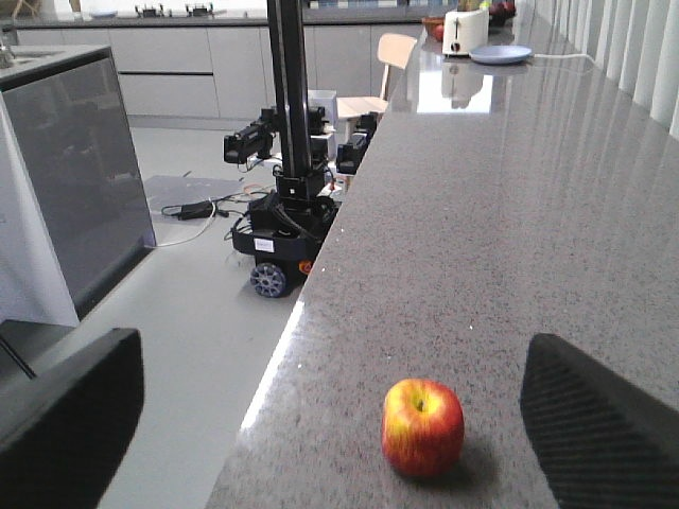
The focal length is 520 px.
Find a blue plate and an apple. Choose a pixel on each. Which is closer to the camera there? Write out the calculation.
Blue plate: pixel (499, 53), depth: about 204.1 cm
Apple: pixel (422, 427), depth: about 40.5 cm
Comparison: 40.5 < 204.1
Answer: apple
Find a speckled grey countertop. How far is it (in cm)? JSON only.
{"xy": [477, 211], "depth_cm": 87.8}
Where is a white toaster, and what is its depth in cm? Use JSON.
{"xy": [464, 29], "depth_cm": 205.1}
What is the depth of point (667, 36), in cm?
119.3
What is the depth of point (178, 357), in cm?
189.1
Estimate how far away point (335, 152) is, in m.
2.552
